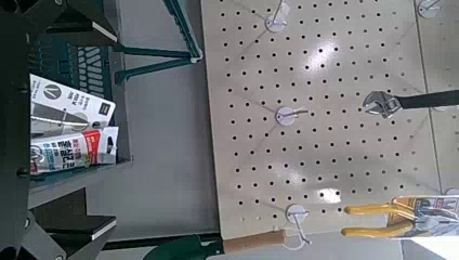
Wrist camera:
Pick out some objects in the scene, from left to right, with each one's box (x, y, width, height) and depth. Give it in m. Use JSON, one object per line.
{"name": "white red glue package", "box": [30, 127, 88, 47], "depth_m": 0.288}
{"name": "white red glue package", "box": [30, 74, 86, 64], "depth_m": 0.265}
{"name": "beige pegboard", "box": [201, 0, 237, 239], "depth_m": 0.421}
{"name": "white pegboard hook", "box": [265, 0, 25, 32], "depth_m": 0.429}
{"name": "white pegboard hook", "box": [276, 107, 33, 20], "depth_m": 0.420}
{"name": "white pegboard hook", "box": [284, 205, 28, 45], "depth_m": 0.409}

